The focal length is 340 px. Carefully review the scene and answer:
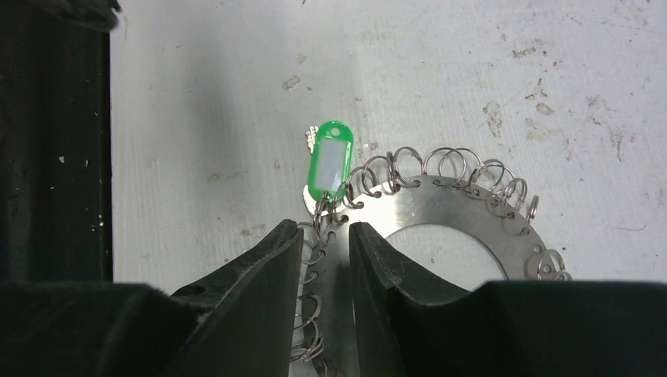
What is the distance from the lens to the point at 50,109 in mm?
199

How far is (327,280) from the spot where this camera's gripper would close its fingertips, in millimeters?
46

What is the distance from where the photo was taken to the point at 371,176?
7.69 inches

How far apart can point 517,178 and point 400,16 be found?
12.3 cm

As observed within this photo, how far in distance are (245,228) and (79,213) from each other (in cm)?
9.3

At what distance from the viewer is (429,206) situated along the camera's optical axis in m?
0.19

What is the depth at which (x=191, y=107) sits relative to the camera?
0.20 metres

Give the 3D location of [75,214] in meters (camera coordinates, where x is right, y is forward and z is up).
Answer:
(-0.142, 0.188, -0.015)

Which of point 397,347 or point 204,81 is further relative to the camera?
point 204,81

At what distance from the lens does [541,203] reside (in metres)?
0.19

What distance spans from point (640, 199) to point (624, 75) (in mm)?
78

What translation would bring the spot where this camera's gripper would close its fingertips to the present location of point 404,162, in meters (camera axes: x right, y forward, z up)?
(0.046, 0.048, 0.033)

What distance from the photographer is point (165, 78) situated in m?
0.20

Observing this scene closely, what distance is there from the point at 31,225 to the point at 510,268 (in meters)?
0.27

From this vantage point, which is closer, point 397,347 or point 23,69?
point 397,347

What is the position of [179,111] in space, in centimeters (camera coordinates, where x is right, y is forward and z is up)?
(-8.9, 20.1, 4.5)

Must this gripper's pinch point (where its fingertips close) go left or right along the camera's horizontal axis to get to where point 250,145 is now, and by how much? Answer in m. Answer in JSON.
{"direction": "left", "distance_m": 0.043}

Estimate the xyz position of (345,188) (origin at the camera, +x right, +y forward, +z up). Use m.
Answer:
(0.008, 0.194, 0.000)

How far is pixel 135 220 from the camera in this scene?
0.19 meters

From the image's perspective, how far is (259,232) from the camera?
0.618 ft

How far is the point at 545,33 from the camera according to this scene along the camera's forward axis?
0.21 metres

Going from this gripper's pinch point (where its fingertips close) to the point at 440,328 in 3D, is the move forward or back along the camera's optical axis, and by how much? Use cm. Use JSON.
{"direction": "back", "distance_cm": 10.2}

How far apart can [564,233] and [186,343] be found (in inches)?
8.20

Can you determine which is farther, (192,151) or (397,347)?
(192,151)
